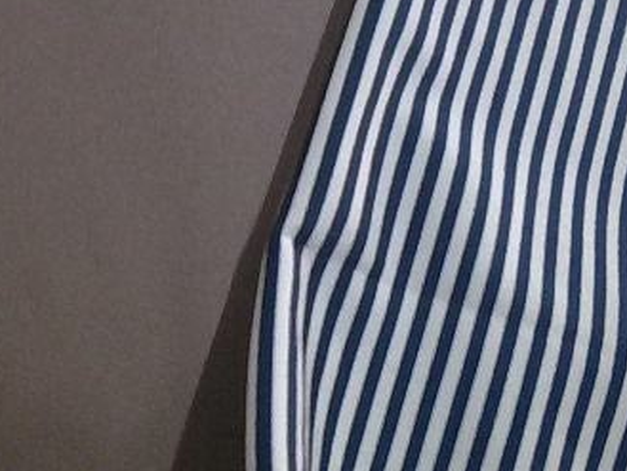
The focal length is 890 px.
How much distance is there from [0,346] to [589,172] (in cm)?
13.8

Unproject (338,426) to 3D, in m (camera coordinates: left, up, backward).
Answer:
(-0.005, -0.039, -0.182)

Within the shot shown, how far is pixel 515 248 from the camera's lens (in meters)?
0.202

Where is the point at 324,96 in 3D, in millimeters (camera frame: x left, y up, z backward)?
(-2, 30, -197)

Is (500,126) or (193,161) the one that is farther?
(500,126)

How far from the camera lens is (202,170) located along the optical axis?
0.609 feet

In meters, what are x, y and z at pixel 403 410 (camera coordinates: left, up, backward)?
(-0.019, -0.037, -0.186)

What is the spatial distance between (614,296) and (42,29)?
138 millimetres

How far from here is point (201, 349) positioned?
0.179m

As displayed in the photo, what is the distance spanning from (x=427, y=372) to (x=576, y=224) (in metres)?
0.052

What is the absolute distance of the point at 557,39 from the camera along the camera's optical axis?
0.218 m

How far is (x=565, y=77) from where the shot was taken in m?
0.216

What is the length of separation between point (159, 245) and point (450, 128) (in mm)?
71

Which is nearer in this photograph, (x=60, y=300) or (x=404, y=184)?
(x=60, y=300)

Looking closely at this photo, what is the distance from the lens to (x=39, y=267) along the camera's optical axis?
171 millimetres

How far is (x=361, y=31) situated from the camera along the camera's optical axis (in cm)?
20.1

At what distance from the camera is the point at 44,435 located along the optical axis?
0.545ft

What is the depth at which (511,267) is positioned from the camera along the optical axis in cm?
20.1

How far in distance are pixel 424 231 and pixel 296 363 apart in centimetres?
4.5
